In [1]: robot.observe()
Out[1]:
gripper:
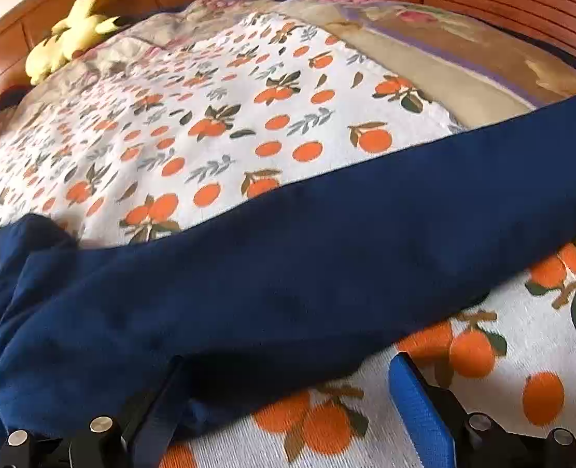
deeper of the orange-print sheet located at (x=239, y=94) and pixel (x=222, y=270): the orange-print sheet located at (x=239, y=94)
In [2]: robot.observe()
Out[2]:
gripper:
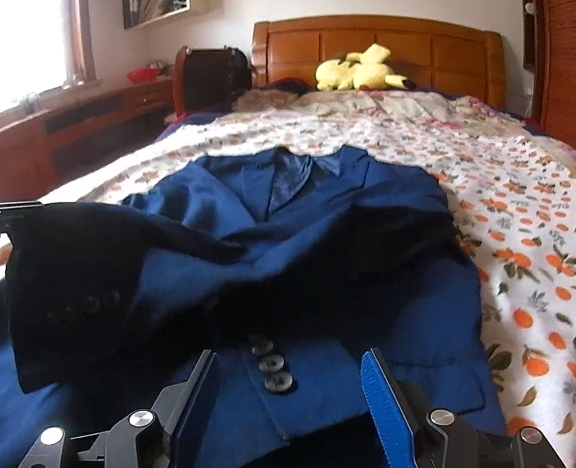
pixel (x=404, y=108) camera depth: 125.9 centimetres
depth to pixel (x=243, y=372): 15.8 centimetres
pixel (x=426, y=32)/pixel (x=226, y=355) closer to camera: pixel (x=226, y=355)
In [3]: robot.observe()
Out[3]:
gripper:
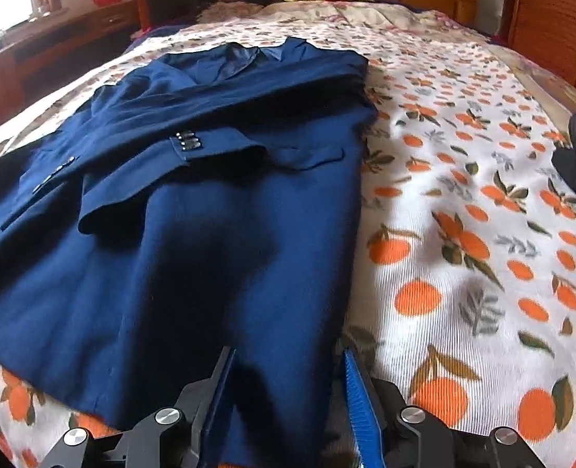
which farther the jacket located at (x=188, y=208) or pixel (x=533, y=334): the jacket located at (x=188, y=208)
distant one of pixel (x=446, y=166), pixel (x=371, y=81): pixel (x=371, y=81)
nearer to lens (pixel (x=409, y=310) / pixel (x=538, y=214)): pixel (x=409, y=310)
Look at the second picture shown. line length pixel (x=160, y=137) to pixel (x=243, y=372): 121.6 centimetres
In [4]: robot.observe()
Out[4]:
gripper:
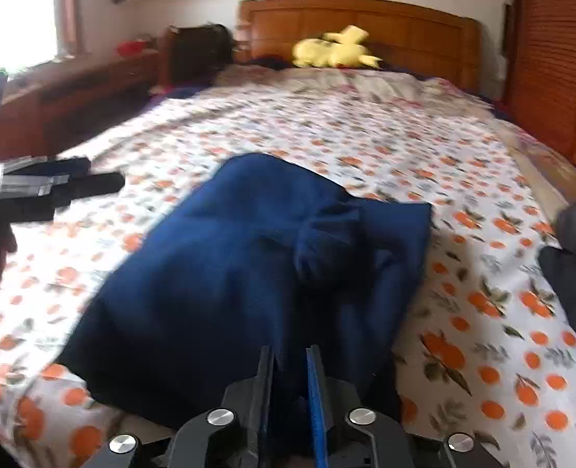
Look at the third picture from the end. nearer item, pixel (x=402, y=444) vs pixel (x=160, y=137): pixel (x=402, y=444)
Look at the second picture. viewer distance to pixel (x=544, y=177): 48.1 centimetres
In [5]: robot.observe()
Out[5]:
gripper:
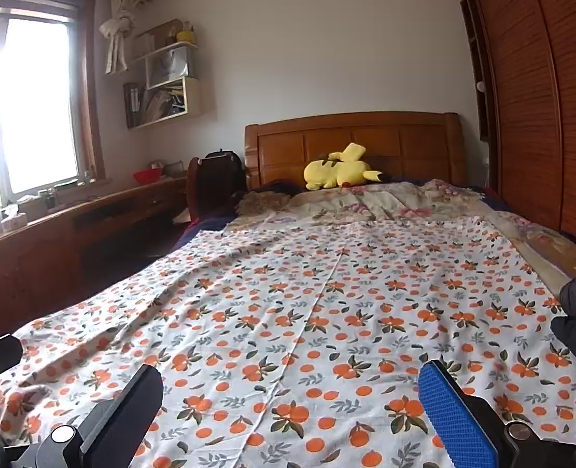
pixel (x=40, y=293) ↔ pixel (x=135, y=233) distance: 73.3 centimetres
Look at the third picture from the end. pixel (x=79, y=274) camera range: 16.0 centimetres
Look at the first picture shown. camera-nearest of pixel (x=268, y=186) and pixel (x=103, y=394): pixel (x=103, y=394)
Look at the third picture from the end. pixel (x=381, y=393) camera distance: 8.2 centimetres
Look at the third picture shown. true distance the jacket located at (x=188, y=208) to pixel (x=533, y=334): 18.8 centimetres
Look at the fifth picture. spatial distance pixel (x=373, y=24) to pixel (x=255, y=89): 99.7 centimetres
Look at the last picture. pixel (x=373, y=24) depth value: 187.0 centimetres
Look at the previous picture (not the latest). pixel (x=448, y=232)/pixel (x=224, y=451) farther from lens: pixel (x=448, y=232)
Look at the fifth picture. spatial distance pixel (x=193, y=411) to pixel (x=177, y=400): 3.9 centimetres
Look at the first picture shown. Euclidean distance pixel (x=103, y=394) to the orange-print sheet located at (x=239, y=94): 29.4 centimetres
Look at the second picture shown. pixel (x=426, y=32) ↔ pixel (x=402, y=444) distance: 199.3 centimetres
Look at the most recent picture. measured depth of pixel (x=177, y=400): 39.8 centimetres
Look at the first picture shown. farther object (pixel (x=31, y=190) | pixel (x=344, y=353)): pixel (x=31, y=190)
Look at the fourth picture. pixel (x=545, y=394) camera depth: 16.8 centimetres
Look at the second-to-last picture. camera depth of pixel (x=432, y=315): 25.5 centimetres
